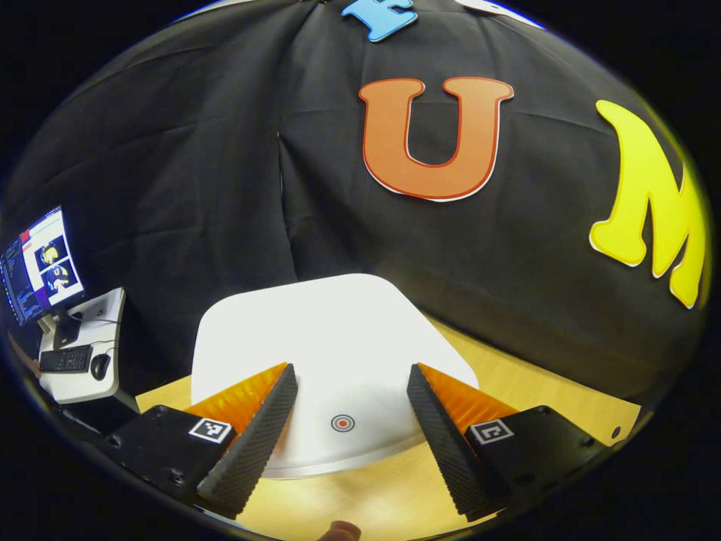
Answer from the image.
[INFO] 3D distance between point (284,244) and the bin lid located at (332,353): 58.8 cm
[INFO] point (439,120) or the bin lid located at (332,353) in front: The bin lid located at (332,353)
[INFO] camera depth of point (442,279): 41.3 cm
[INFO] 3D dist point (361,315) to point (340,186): 37.7 cm
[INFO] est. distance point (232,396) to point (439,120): 44.3 cm
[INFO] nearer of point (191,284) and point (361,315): Point (361,315)
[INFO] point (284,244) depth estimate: 69.0 cm
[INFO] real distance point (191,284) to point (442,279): 69.3 cm
